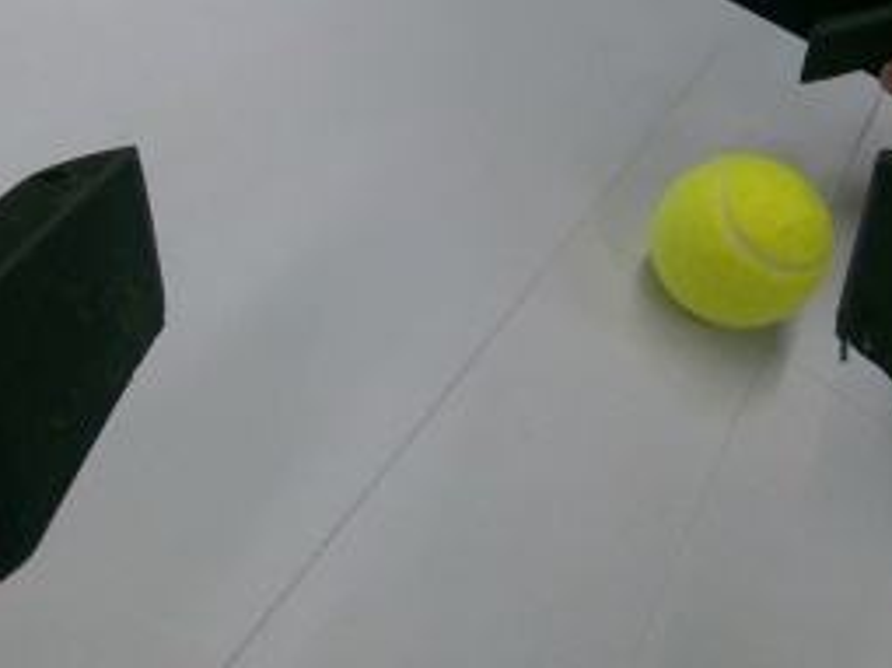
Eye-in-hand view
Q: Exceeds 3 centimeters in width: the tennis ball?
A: Yes.
